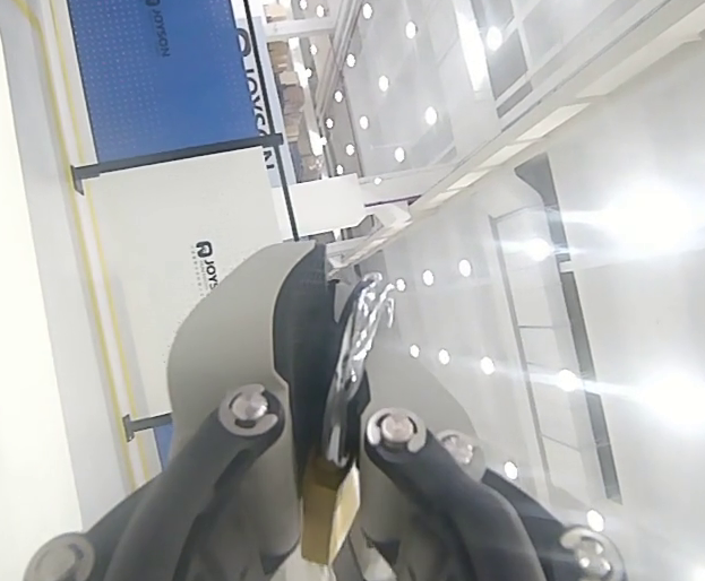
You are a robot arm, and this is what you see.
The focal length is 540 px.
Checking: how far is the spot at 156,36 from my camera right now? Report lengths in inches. ~120.4 inches.
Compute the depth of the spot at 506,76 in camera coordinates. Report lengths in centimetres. ~500.6 centimetres.
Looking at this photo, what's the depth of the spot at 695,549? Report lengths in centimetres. ~440.4 centimetres.
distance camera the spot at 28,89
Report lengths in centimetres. ~258.6 centimetres.
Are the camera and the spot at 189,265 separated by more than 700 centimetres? No.
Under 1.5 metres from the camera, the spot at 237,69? No.
